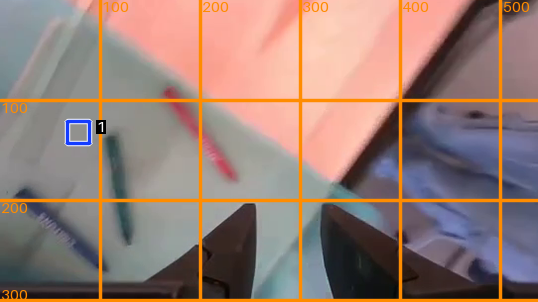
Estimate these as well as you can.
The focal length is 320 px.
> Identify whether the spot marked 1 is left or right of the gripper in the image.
left
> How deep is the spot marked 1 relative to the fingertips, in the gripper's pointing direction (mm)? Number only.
117
